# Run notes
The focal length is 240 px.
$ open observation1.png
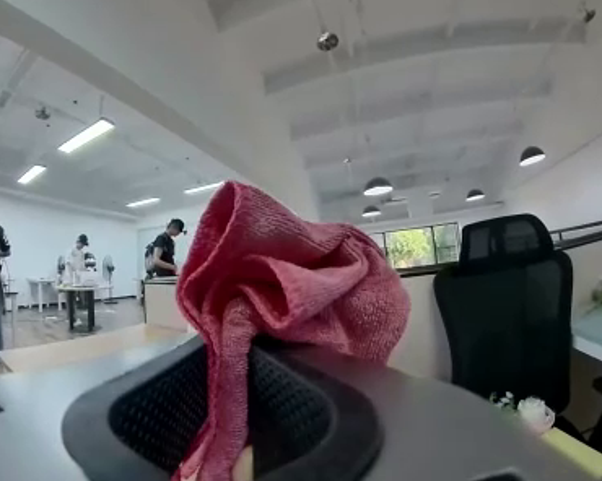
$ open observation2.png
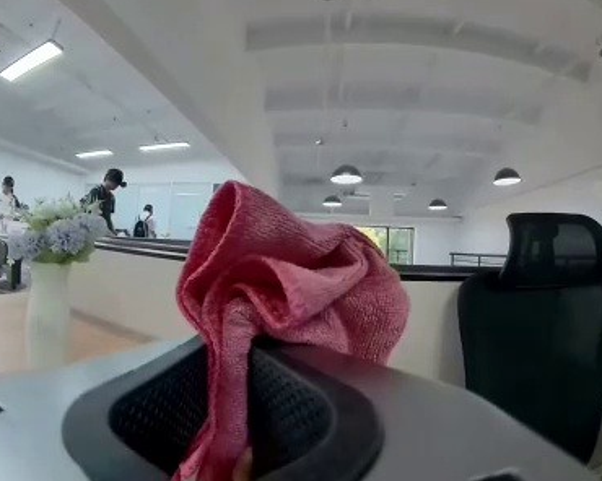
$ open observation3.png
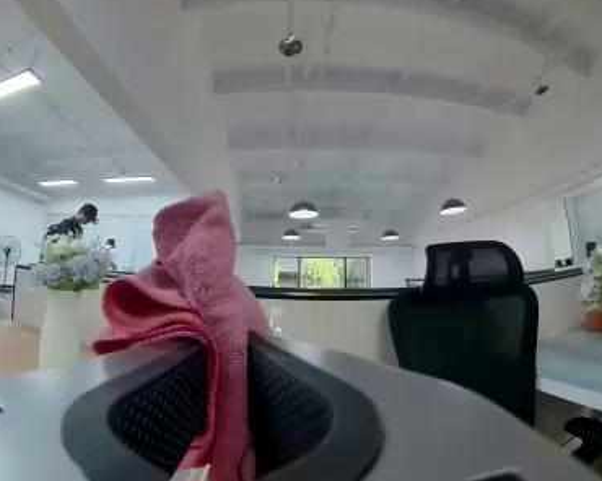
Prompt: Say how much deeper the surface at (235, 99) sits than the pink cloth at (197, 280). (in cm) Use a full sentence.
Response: The difference in camera distance, the surface at (235, 99) minus the pink cloth at (197, 280), is 307.9 centimeters.

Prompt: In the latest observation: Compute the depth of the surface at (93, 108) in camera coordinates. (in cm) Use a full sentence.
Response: From the look of it, the surface at (93, 108) is 256.1 centimeters from the camera.

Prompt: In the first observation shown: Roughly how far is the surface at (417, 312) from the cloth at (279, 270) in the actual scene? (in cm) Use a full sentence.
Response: The straight-line distance between the surface at (417, 312) and the cloth at (279, 270) is 98.0 centimeters.

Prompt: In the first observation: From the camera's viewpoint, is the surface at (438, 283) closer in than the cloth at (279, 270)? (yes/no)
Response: No

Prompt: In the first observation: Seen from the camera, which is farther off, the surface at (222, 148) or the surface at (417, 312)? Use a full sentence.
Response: From the camera's viewpoint, the farther of the surface at (222, 148) and the surface at (417, 312) is the surface at (222, 148).

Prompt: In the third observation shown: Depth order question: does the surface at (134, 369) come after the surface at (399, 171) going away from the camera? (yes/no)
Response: No

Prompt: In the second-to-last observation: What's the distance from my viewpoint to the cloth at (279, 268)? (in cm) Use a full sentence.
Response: Relative to the camera, the cloth at (279, 268) sits at a depth of 9.8 centimeters.

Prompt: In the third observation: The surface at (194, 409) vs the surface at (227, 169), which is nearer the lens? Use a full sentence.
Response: Weighing the surface at (194, 409) against the surface at (227, 169) for camera distance, the nearer is the surface at (194, 409).

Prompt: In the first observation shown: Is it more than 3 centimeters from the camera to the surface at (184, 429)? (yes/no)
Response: Yes

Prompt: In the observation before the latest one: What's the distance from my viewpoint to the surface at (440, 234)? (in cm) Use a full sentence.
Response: The surface at (440, 234) lies at roughly 597.3 centimeters from the camera.

